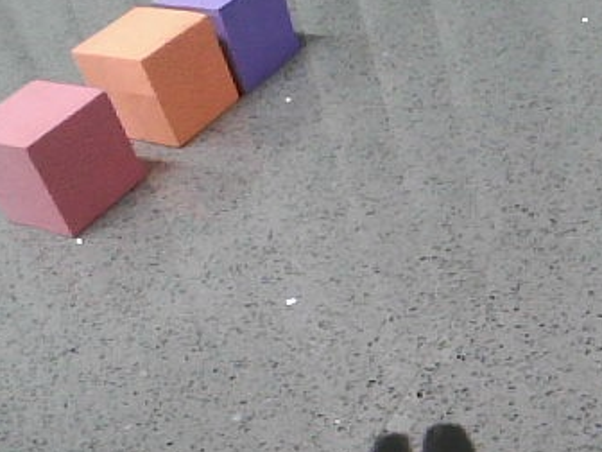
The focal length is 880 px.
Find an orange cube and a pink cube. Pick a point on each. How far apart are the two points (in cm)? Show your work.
Orange cube: pixel (158, 60), depth ≈ 51.6 cm
Pink cube: pixel (51, 151), depth ≈ 46.4 cm
Gap across the image ≈ 7.2 cm
Depth gap = 51.6 - 46.4 = 5.2 cm
Total distance = √(gap across the image² + depth gap²) = √(7.2² + 5.2²) = 8.9 cm
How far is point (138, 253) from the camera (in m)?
0.464
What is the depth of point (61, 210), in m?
0.477
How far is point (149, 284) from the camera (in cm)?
44.4
